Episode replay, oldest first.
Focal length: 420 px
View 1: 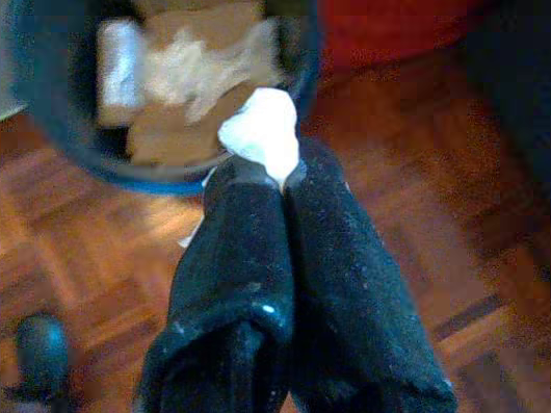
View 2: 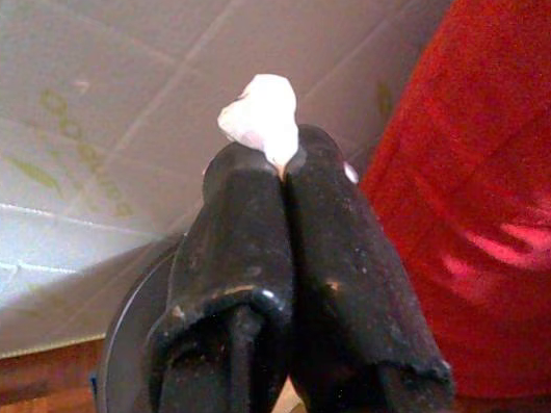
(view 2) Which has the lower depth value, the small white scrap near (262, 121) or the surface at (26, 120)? the small white scrap near (262, 121)
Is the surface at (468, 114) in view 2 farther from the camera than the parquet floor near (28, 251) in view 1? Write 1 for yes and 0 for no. 0
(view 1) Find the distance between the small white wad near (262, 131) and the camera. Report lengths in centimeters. around 7.8 cm
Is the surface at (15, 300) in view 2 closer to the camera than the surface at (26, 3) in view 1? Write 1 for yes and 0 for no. 0
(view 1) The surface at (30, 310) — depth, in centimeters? around 62.5 cm
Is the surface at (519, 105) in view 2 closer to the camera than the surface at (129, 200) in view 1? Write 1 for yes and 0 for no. 1
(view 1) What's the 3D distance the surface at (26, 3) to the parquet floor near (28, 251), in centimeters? around 37.9 cm
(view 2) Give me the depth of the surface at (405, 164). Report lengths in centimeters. around 27.9 cm
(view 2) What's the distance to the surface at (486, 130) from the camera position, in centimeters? around 21.3 cm
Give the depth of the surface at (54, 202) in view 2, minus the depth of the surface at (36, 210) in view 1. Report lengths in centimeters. -25.4 cm
